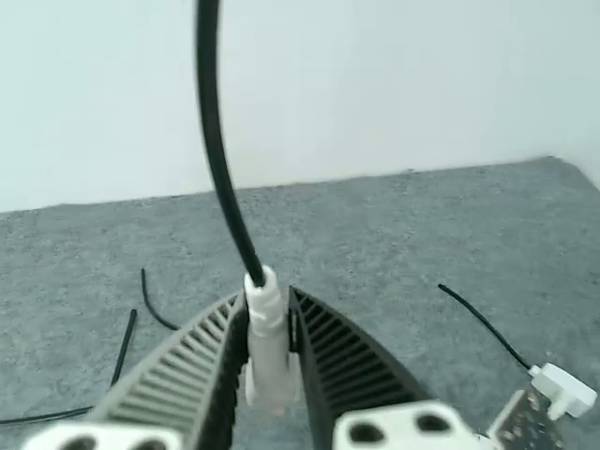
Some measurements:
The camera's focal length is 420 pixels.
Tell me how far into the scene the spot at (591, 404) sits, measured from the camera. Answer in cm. 40.7
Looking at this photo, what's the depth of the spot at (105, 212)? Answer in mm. 504
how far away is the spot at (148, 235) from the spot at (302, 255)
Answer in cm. 18.0
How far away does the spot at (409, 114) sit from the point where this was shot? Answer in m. 0.573
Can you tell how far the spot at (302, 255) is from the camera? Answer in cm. 50.7
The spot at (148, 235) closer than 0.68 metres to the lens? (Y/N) Y
